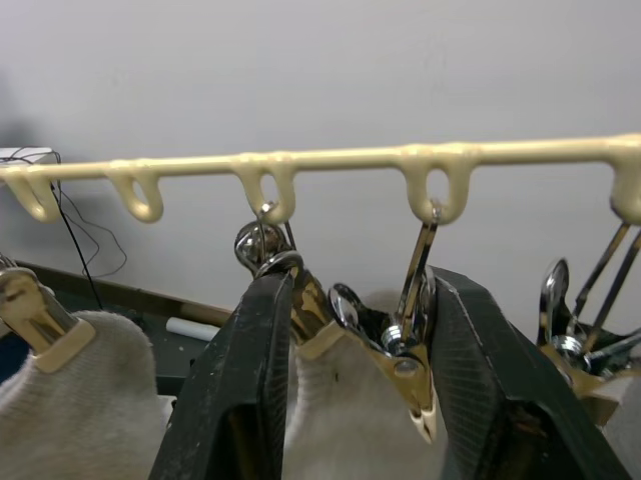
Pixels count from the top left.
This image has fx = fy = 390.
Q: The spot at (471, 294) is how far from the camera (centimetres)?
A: Approximately 8.0 centimetres
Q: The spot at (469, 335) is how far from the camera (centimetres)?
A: Approximately 7.2 centimetres
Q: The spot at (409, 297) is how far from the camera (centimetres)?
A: Approximately 9.5 centimetres
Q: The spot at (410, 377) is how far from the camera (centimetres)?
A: Approximately 9.9 centimetres
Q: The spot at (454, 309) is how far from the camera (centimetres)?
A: Approximately 8.0 centimetres
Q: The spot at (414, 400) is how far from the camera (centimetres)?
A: Approximately 10.5 centimetres
